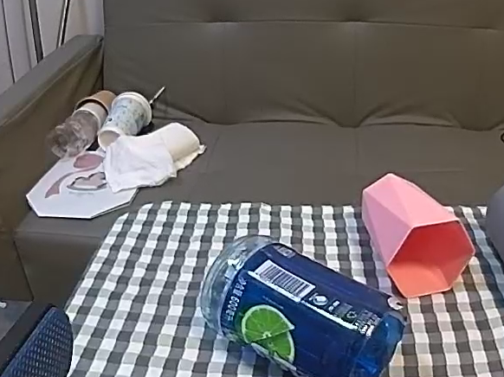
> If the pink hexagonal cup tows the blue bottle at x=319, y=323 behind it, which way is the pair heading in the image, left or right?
right
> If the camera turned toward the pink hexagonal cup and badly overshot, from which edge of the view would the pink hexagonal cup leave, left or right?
left
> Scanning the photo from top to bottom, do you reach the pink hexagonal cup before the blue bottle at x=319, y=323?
yes
